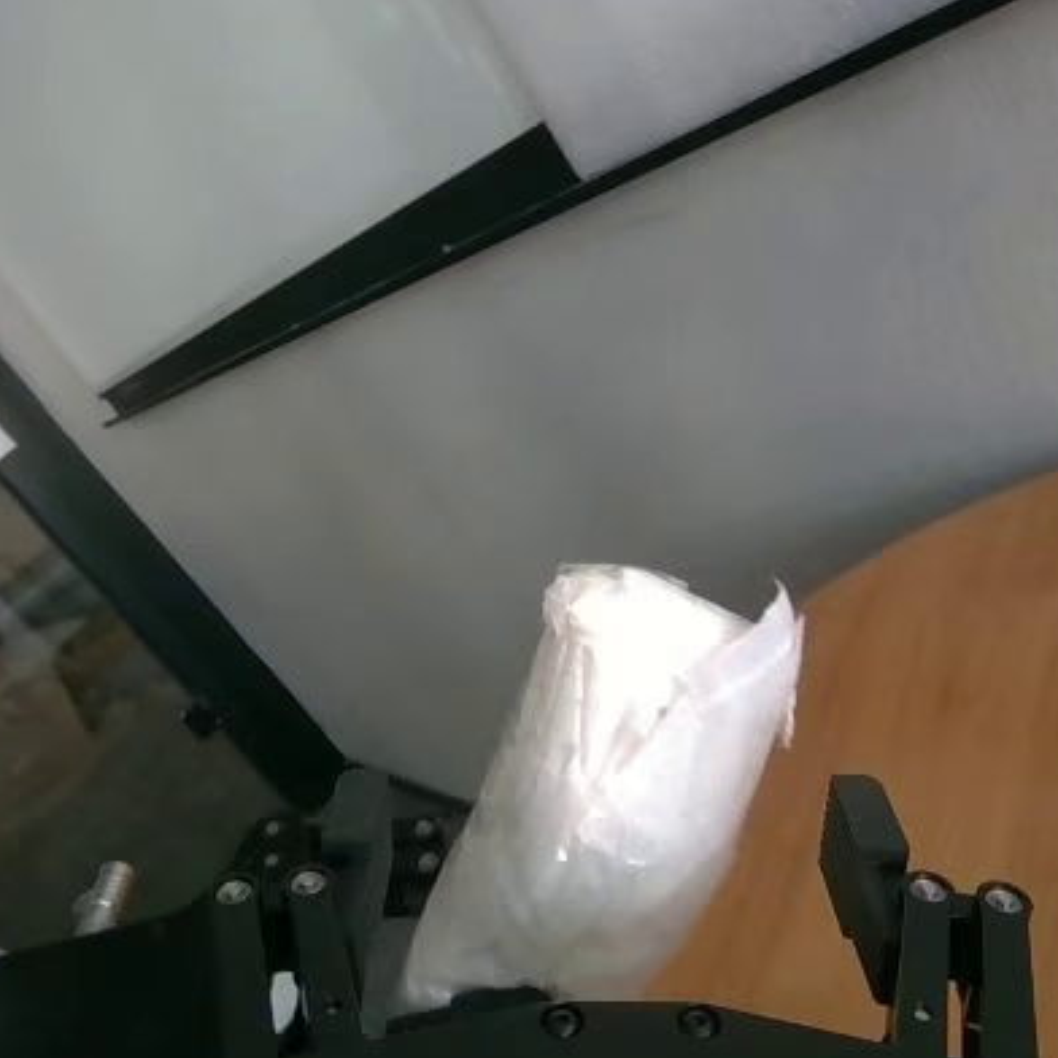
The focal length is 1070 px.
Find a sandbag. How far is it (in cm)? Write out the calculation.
Location: (605, 773)
Edges: (493, 765), (732, 857)
Size in the image = √((732 - 493)² + (857 - 765)²) = 256 px
Physical size ≈ 4.6 cm
Depth = focal length × physical size / size in the image = 1070 × 4.6 / 256 = 19.2 cm
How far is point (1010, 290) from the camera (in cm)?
57.4
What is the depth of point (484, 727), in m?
1.67
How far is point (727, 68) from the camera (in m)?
0.57
